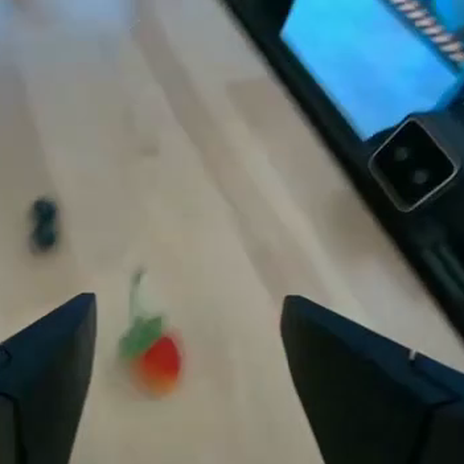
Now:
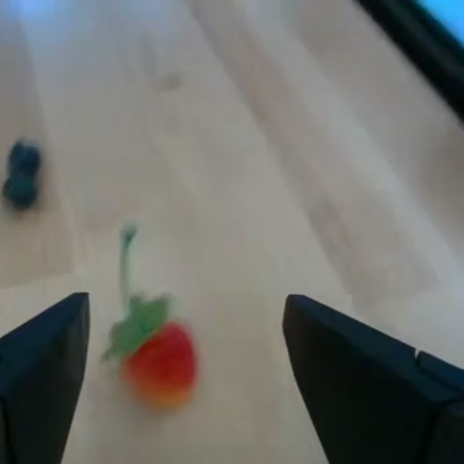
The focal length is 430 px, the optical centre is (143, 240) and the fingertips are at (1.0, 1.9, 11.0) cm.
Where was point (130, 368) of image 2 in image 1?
[131, 364]
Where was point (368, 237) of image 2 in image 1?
[287, 267]
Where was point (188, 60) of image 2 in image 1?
[161, 129]
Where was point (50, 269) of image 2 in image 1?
[72, 294]
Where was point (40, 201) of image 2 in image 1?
[58, 243]
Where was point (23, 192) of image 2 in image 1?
[47, 236]
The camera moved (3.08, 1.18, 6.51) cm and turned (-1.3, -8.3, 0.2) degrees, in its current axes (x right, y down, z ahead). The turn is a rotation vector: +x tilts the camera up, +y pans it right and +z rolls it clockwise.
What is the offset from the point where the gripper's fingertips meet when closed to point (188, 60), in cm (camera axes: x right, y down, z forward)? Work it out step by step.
Same point in image 1: (161, 129)
Lens distortion: small
Without the rotation = (161, 129) rotated by (1.3, 8.3, -0.2) degrees = (224, 116)
Shift in y = 116 - 60 = 56 px
Pixels from centre = 116 - 240 = -124 px
Depth = (focal length × move down - pixels from centre × move ahead) / shift = (430 × 1.18 - (-124) × 6.51) / 56 = (507.4 - (-807.24)) / 56 = 1314.64 / 56 = 23.5 cm
Right of the camera = (x - centre x) × depth / focal length = (188 - 143) × 23.5 / 430 = 2.5 cm
Down from the camera = (y - centre y) × depth / focal length = (60 - 240) × 23.5 / 430 = -9.8 cm
From the fingertips = (right, down, depth) - fingertips = (2.5, -9.8, 23.5) - (1.0, 1.9, 11.0) = (1.5, -11.7, 12.5) cm
If I closed now, would that point be between the fingertips? no
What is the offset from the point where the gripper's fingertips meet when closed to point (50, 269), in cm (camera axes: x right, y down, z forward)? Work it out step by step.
Same point in image 1: (72, 294)
Lens distortion: small
Without the rotation = (72, 294) rotated by (1.3, 8.3, -0.2) degrees = (135, 284)
Shift in x = 135 - 50 = 85 px
Pixels from centre = 135 - 143 = -8 px
Depth = (focal length × move right - pixels from centre × move ahead) / shift = (430 × 3.08 - (-8) × 6.51) / 85 = (1324.4 - (-52.08)) / 85 = 1376.48 / 85 = 16.2 cm
Right of the camera = (x - centre x) × depth / focal length = (50 - 143) × 16.2 / 430 = -3.5 cm
Down from the camera = (y - centre y) × depth / focal length = (269 - 240) × 16.2 / 430 = 1.1 cm
From the fingertips = (right, down, depth) - fingertips = (-3.5, 1.1, 16.2) - (1.0, 1.9, 11.0) = (-4.5, -0.8, 5.2) cm
If I closed now, would that point be between the fingertips? no
